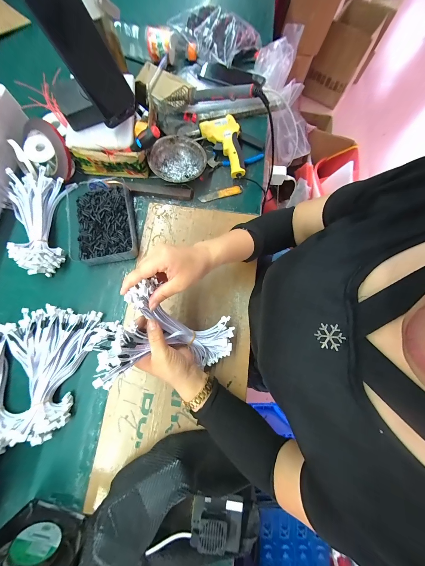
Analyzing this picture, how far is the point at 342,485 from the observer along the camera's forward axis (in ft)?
0.62

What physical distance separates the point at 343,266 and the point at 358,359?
0.299ft

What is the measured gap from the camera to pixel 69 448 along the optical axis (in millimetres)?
387

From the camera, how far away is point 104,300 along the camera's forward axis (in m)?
0.44

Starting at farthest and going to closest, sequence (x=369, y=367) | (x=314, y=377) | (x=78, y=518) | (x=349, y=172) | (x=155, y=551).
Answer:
(x=349, y=172), (x=78, y=518), (x=155, y=551), (x=314, y=377), (x=369, y=367)

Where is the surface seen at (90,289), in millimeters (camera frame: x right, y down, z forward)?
(-262, 14, 448)

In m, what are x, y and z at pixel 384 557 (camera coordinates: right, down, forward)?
(0.130, 0.208, 0.158)

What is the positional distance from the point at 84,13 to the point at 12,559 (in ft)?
2.60

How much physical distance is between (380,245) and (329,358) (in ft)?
0.40

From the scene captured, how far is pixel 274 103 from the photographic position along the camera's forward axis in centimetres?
54.9

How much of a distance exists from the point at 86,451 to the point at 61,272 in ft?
1.17

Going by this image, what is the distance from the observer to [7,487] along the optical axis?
1.205 feet

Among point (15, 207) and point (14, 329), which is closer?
point (14, 329)

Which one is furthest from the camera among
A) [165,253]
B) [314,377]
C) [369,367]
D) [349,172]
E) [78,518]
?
[349,172]

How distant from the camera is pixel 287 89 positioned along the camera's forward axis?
1.781 feet

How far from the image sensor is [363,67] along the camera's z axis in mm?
1372

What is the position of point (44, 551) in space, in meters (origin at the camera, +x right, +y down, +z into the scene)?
(-0.238, 0.381, 0.296)

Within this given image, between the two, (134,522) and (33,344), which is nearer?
(134,522)

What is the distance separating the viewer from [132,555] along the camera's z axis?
0.969 feet

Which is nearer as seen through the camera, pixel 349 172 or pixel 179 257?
pixel 179 257

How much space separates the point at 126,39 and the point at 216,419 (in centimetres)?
95.3

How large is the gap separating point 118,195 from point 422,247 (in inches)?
20.07

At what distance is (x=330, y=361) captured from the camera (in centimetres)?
20.8
